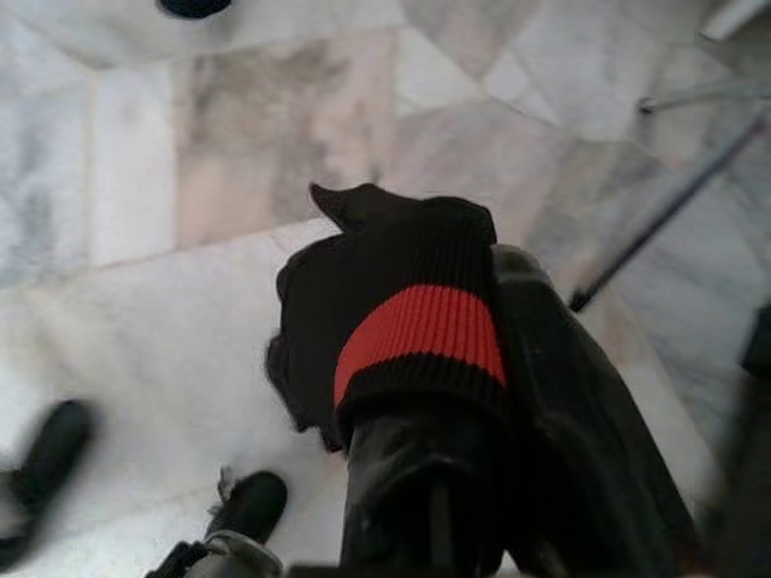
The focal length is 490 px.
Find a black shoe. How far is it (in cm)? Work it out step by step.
Pixel: (63, 440)
Edge pixels: (14, 471), (57, 495)
Size in pixels = sqrt((57 - 14)^2 + (495 - 471)^2) = 49 px
Physical size: about 5.6 cm
Distance = focal length * physical size / size in pixels = 490 * 5.6 / 49 = 56.0 cm
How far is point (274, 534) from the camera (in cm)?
60.9
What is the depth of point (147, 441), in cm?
61.6
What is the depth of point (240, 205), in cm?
70.5
